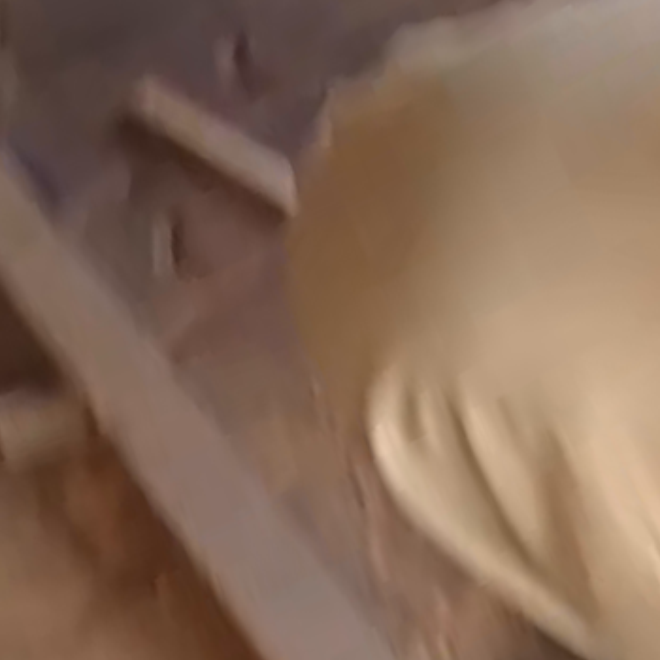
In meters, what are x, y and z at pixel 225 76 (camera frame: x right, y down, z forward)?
(-0.065, -0.157, 0.902)

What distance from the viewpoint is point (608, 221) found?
290 mm

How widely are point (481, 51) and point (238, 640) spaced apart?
0.408 meters

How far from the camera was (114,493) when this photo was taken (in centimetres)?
72.3

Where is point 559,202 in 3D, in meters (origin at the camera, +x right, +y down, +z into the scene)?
(0.046, -0.026, 0.292)

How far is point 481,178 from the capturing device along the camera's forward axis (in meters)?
0.298

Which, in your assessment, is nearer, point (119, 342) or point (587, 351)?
point (587, 351)

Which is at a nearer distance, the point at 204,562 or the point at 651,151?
the point at 651,151

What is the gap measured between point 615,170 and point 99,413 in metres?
0.492

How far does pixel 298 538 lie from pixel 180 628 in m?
0.070

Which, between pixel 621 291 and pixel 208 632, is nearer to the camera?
pixel 621 291

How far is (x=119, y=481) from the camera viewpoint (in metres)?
0.725

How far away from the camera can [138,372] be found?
30.20 inches

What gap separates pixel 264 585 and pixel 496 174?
1.414 feet

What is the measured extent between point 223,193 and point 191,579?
251 mm

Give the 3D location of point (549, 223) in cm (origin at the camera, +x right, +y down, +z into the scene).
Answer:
(4.4, -2.1, 29.1)

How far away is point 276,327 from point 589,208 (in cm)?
50.7

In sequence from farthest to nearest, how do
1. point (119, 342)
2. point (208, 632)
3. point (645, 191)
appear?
1. point (119, 342)
2. point (208, 632)
3. point (645, 191)

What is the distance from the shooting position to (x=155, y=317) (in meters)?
0.794

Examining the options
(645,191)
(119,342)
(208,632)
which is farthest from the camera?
(119,342)

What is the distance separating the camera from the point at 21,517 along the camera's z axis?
736 millimetres

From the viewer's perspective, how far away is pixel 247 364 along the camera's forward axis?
2.545ft

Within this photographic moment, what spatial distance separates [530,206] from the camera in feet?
0.960
